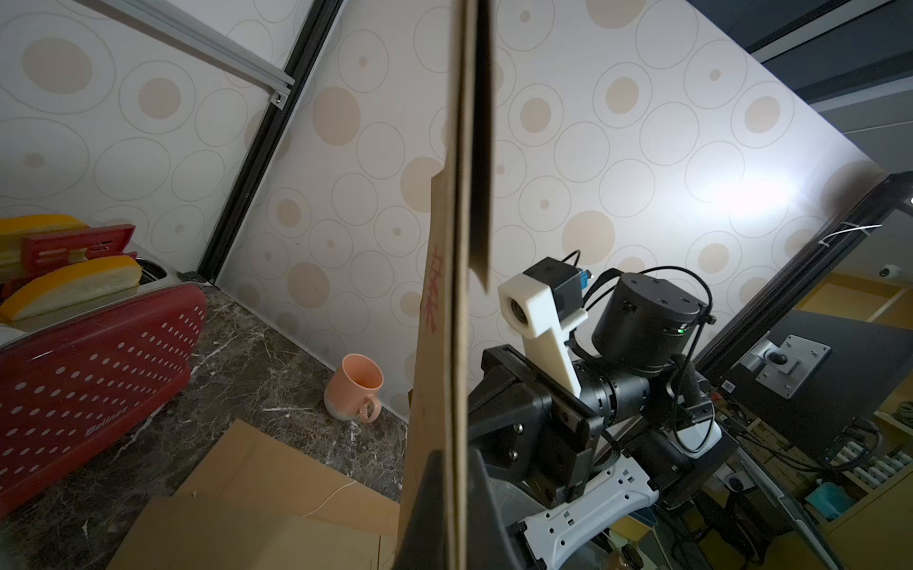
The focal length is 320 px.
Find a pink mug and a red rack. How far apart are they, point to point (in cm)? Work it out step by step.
Pink mug: pixel (356, 389), depth ≈ 58.5 cm
Red rack: pixel (98, 355), depth ≈ 29.9 cm
Offset in the image plane ≈ 19.6 cm
Depth offset = 58.5 - 29.9 = 28.6 cm
Total distance = √(offset in the image plane² + depth offset²) = √(19.6² + 28.6²) = 34.7 cm
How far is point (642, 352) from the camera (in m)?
0.245
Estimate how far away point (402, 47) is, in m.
0.624
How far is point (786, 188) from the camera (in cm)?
61.1
